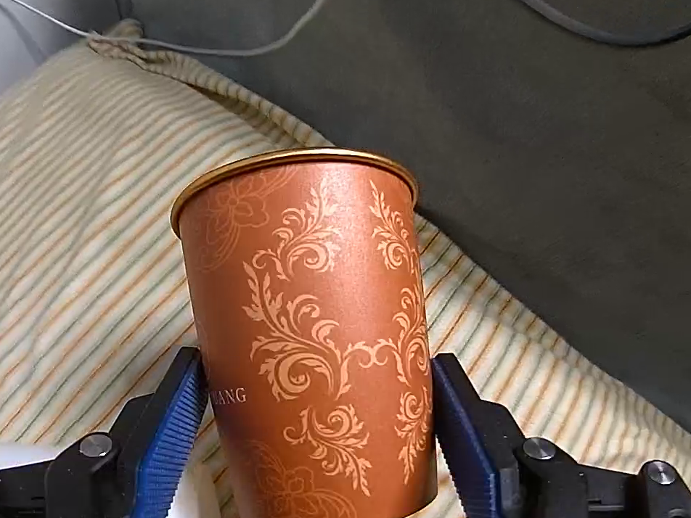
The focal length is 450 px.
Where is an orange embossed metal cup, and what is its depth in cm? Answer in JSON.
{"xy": [300, 250], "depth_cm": 9.3}
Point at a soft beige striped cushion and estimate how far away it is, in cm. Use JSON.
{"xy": [13, 296], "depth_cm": 19.8}
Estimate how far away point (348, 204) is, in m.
0.10
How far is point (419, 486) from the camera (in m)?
0.10
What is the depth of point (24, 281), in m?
0.20
